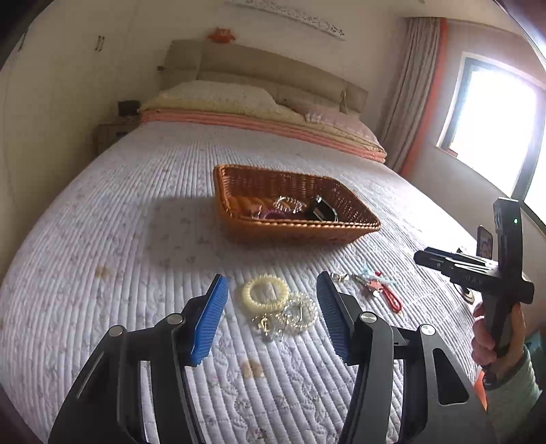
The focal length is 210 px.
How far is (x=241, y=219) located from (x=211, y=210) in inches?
5.13

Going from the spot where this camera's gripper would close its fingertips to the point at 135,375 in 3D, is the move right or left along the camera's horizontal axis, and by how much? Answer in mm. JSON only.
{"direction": "left", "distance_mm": 50}

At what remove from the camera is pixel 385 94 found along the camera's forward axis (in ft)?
6.012

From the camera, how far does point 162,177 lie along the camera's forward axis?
16.17 inches

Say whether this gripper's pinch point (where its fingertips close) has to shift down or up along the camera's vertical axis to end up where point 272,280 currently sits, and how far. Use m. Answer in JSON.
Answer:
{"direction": "down", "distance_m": 0.032}

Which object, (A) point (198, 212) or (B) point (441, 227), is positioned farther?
(B) point (441, 227)

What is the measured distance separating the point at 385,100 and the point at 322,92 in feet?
3.100

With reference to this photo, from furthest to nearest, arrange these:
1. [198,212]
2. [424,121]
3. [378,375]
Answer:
[424,121]
[198,212]
[378,375]

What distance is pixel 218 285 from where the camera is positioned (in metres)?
0.106

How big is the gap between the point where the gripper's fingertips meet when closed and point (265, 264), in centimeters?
15.9

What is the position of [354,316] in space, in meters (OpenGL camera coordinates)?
(0.034, -0.038, -0.078)

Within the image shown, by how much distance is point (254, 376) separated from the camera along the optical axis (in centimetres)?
16.0

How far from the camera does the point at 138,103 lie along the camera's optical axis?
1321 mm

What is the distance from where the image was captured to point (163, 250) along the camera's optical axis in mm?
257

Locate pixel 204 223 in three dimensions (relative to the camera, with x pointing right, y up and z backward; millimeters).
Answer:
(-110, 4, -325)

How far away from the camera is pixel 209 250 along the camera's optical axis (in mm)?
281

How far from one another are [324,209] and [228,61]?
5.252ft

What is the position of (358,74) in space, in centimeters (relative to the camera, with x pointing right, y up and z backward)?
(89.5, 158.4, -165.0)

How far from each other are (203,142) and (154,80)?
1.350 metres

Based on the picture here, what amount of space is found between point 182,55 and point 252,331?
1844mm

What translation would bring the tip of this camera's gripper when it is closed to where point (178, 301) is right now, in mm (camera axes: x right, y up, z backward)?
(-104, -48, -75)

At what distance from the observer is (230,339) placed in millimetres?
187

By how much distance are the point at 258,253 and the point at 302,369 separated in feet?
0.562

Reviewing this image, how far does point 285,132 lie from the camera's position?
116.9 centimetres

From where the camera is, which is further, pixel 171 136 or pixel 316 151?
pixel 316 151

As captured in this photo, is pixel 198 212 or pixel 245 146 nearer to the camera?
pixel 198 212

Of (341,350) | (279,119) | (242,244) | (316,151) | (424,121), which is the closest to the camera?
(341,350)
